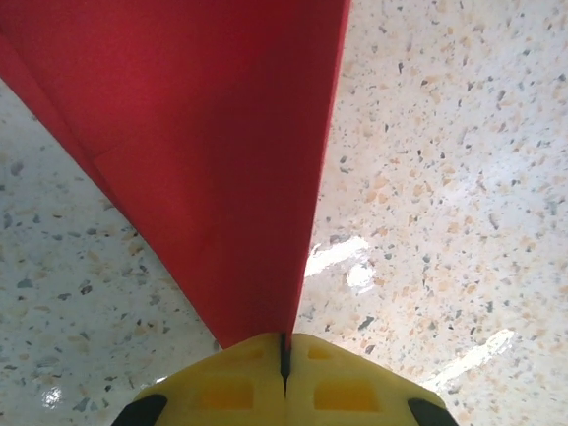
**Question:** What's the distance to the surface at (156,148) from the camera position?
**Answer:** Roughly 3.6 inches from the viewpoint.

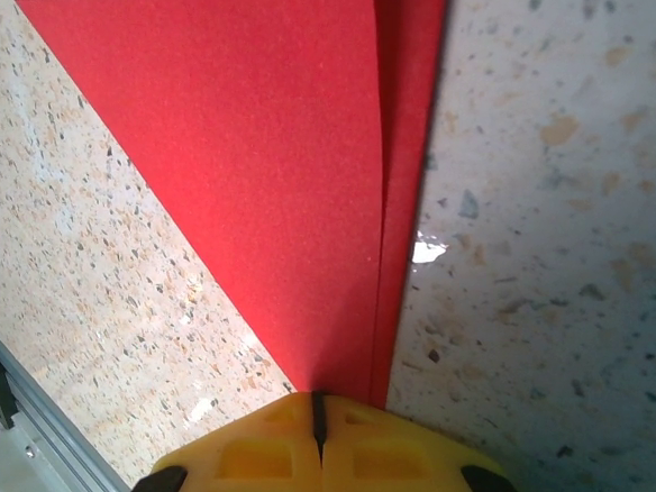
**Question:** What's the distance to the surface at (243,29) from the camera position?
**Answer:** Roughly 2.6 inches from the viewpoint.

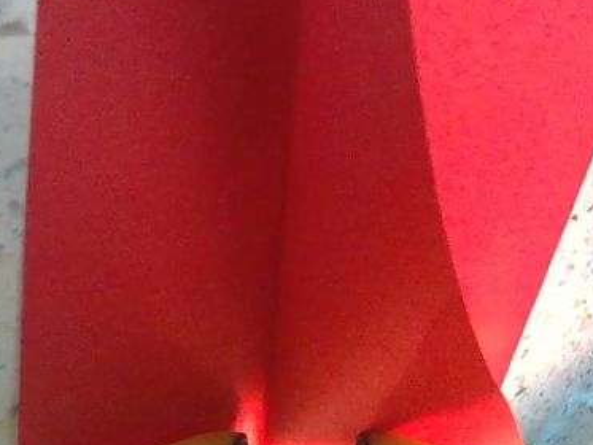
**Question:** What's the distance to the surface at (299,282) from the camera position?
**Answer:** Roughly 3.4 inches from the viewpoint.

